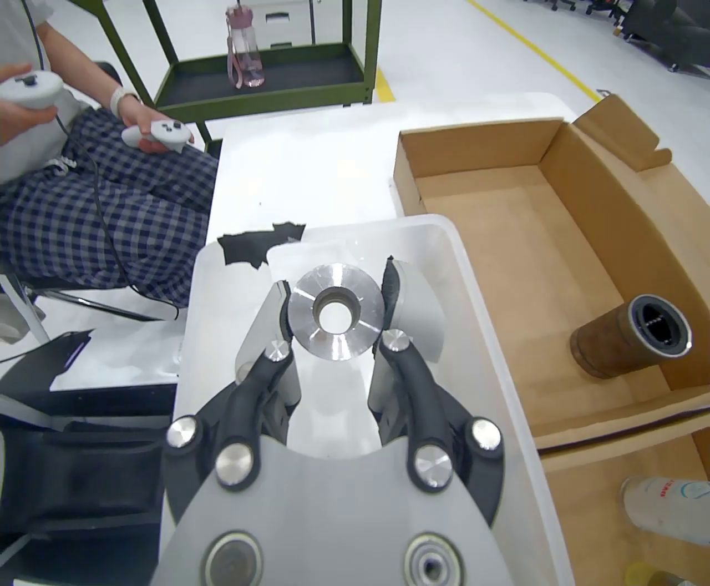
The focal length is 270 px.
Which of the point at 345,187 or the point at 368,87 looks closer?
the point at 345,187

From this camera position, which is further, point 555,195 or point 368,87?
point 368,87

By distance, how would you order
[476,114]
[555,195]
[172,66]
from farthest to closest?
1. [172,66]
2. [476,114]
3. [555,195]

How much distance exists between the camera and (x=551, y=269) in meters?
0.278

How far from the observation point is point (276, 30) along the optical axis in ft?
4.589

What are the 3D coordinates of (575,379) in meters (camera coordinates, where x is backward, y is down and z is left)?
(-0.226, 0.087, -0.210)

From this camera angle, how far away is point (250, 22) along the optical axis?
0.754 m

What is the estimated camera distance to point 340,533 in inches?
1.88

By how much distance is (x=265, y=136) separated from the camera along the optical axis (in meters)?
0.427

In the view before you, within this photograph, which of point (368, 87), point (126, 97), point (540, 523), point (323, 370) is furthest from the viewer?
point (368, 87)

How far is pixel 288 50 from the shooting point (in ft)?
3.003

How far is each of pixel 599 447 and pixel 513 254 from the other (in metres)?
0.197

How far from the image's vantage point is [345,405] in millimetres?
234

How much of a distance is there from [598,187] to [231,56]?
1.045 meters

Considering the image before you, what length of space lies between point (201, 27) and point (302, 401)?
3.492m

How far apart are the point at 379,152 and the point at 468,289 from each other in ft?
0.975

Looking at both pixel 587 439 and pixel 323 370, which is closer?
pixel 587 439

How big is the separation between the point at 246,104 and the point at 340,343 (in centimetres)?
90.8

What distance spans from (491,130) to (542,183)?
105 millimetres

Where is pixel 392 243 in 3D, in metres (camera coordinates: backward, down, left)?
(-0.219, -0.033, -0.039)

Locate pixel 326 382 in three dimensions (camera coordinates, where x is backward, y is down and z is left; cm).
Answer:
(-24.5, 9.1, 1.7)

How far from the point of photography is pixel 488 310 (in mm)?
262

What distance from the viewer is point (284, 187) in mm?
371
